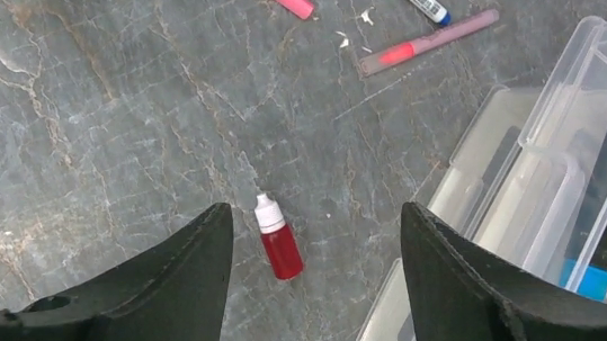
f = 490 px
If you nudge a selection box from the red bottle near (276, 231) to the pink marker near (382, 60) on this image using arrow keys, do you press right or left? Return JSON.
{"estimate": "right"}

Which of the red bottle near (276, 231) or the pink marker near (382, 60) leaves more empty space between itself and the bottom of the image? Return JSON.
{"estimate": "the pink marker"}

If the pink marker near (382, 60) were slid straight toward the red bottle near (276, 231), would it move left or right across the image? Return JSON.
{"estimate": "left"}

